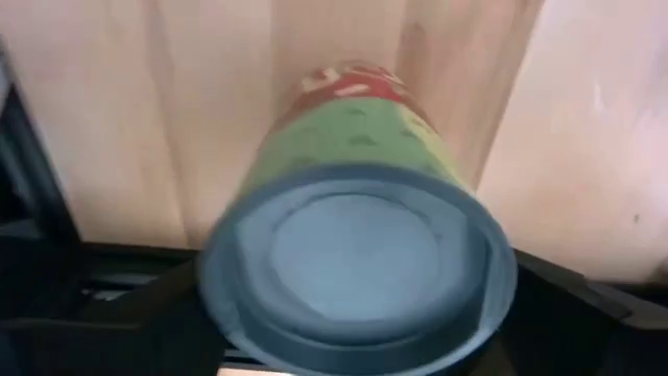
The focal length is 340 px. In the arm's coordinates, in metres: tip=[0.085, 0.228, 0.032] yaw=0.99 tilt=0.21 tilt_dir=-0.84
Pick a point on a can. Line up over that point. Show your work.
Can: at (358, 265)
Where the gripper would land: (365, 249)
Error right in the picture ≈ -0.003 m
Error up in the picture ≈ 0.017 m (measured in the arm's xy plane; from this camera angle, the point appears below the landing spot)
Picture right, in the arm's axes = (cos(yaw), sin(yaw)) = (cos(0.99), sin(0.99)) = (0.549, 0.836)
Picture up, in the arm's axes = (-sin(yaw), cos(yaw)) = (-0.836, 0.549)
Move = error right · picture right + error up · picture up = -0.003 · (0.549, 0.836) + 0.017 · (-0.836, 0.549) = (-0.016, 0.007) m
New position = tip + move = (0.085, 0.228) + (-0.016, 0.007) = (0.069, 0.235) m
Length of the move = √((-0.016)² + 0.007²) = 0.017 m
Lined up already (within 0.02 m)? 0.017 < 0.02, so yes
